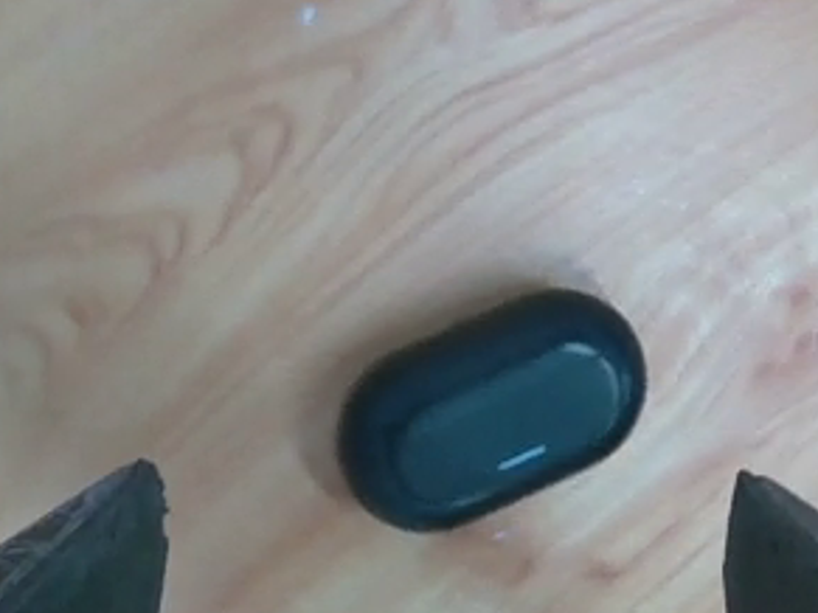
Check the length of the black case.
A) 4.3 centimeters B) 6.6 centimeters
B

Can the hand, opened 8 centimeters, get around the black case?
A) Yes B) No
A

